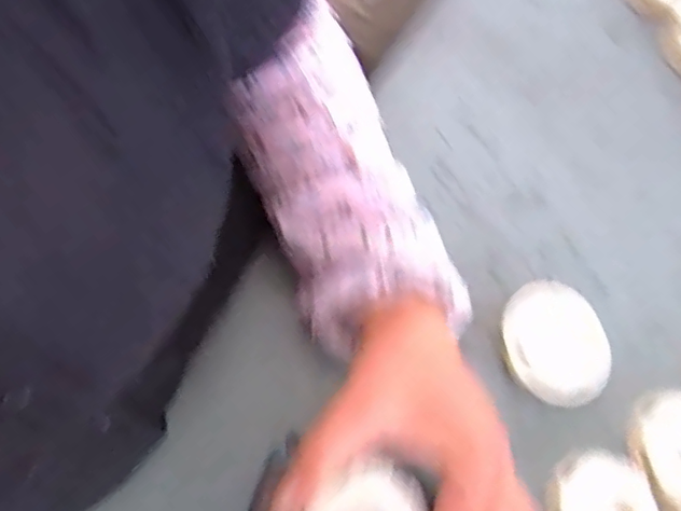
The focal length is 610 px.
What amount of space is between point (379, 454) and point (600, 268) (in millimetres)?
225

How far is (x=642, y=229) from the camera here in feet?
1.379

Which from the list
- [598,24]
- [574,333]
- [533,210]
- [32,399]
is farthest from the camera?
[598,24]

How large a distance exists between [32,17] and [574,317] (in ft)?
1.096

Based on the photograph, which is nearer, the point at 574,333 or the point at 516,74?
the point at 574,333

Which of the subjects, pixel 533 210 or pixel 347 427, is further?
pixel 533 210

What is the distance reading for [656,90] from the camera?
460 millimetres

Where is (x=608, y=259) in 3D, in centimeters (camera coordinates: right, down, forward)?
(18.5, 0.3, 41.7)

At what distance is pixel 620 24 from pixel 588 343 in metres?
0.265

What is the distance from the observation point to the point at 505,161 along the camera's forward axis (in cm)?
43.8

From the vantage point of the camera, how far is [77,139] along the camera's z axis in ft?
0.739

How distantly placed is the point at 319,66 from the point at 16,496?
0.263 m

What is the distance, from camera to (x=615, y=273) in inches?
16.32

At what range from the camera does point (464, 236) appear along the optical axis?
0.426m

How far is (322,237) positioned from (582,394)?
18.7 cm

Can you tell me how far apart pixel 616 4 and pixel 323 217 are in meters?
0.324

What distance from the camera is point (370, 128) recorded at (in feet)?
1.180

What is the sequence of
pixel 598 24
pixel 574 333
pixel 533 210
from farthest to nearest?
pixel 598 24 → pixel 533 210 → pixel 574 333

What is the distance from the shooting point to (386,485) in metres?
0.279

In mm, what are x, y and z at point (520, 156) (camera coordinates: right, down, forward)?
(130, -71, 439)

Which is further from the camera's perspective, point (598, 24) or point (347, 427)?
point (598, 24)

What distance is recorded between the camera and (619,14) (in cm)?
48.1

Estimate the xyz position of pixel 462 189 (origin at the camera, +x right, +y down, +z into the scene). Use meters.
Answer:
(0.087, -0.047, 0.433)
